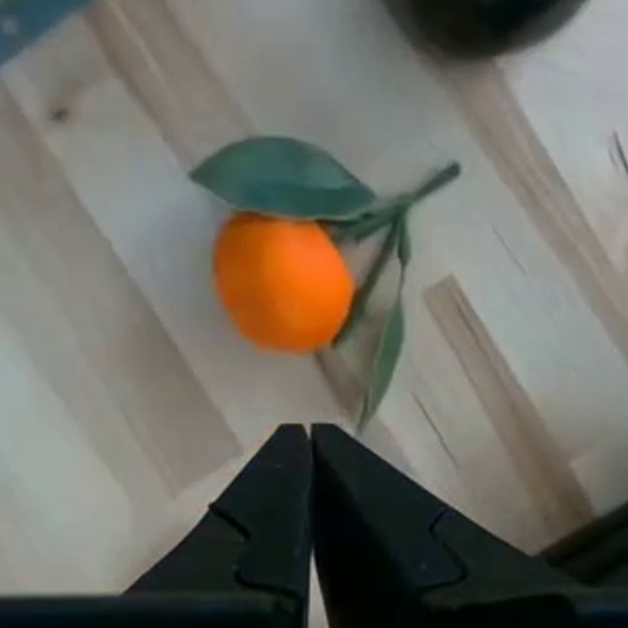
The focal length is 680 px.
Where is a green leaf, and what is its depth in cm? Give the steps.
Position in the image: (271, 174)
Edges: (200, 165), (368, 189)
Size in pixels = sqrt((368 - 200)^2 + (189 - 165)^2) = 170 px
Real size ≈ 4.8 cm
Distance = focal length * real size / size in pixels = 680 * 4.8 / 170 = 19.2 cm
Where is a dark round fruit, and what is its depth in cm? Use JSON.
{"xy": [478, 17], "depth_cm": 17.1}
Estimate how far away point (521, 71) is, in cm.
20.6
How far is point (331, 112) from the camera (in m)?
0.210
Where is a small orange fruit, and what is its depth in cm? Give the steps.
Position in the image: (286, 286)
Edges: (215, 275), (352, 293)
Size in pixels = sqrt((352 - 215)^2 + (293 - 275)^2) = 138 px
Real size ≈ 3.9 cm
Distance = focal length * real size / size in pixels = 680 * 3.9 / 138 = 19.2 cm
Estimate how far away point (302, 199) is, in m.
0.183
